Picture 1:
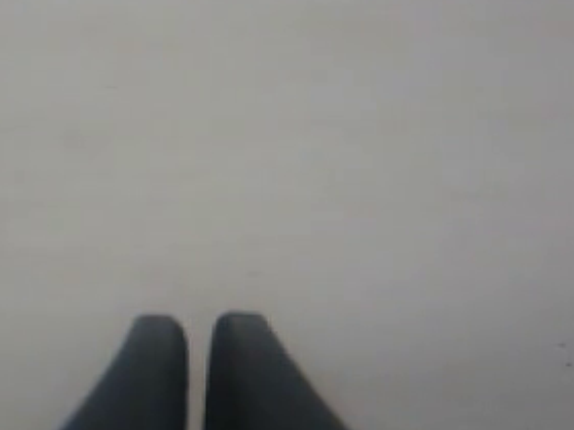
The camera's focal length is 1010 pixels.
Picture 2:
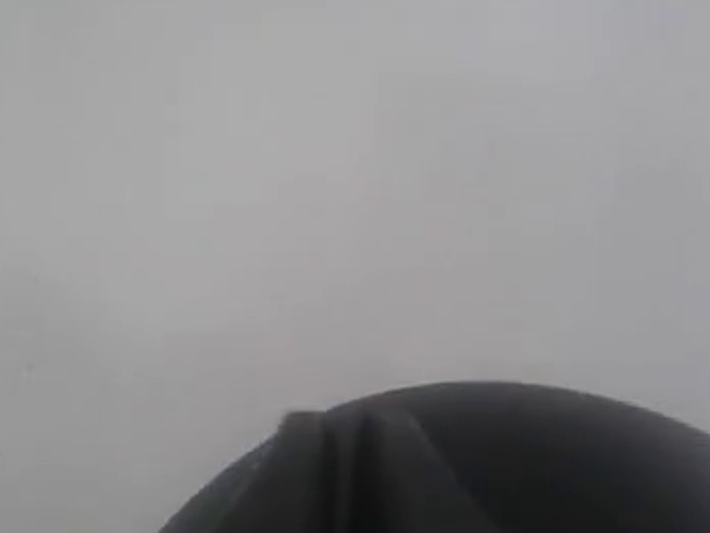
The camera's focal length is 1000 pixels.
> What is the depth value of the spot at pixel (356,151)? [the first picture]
18.8 inches
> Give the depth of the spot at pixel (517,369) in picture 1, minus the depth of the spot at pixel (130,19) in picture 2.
-3.4 inches
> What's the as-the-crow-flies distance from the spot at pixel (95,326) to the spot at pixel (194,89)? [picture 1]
7.2 inches
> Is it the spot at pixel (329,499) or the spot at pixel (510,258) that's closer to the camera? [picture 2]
the spot at pixel (329,499)
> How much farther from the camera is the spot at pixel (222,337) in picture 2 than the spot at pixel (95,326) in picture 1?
3.2 inches
